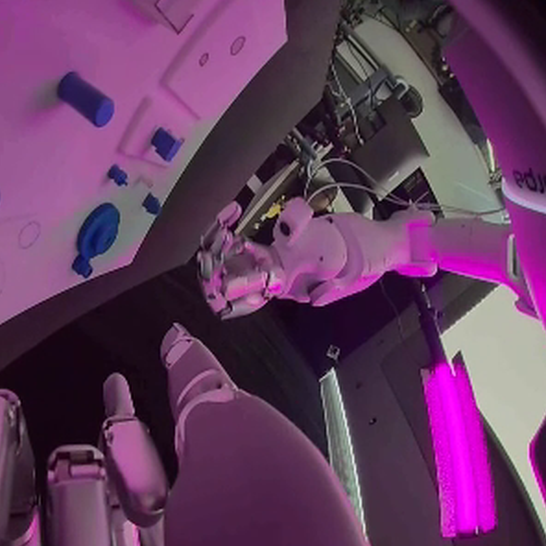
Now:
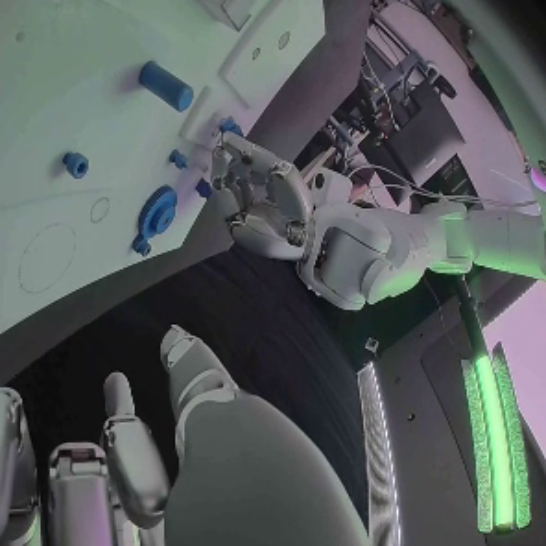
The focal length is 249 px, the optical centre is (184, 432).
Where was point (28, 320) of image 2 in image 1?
out of view
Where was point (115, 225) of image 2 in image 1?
[49, 249]
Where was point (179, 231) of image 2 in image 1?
[126, 248]
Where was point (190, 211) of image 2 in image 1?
[138, 227]
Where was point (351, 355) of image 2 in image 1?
[313, 362]
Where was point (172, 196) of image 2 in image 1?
[114, 214]
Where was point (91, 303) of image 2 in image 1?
[32, 329]
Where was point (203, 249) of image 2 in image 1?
[158, 264]
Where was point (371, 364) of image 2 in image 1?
[333, 370]
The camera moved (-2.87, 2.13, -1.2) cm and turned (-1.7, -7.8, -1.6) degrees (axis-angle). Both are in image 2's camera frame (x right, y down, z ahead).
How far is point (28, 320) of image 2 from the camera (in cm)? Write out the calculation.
Same point in image 1: out of view, so can't triangulate
Estimated depth ~ 22.8 cm
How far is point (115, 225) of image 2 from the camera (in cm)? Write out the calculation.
Same point in image 1: (49, 249)
Lens distortion: too large to triangulate
Estimated depth ~ 22.9 cm
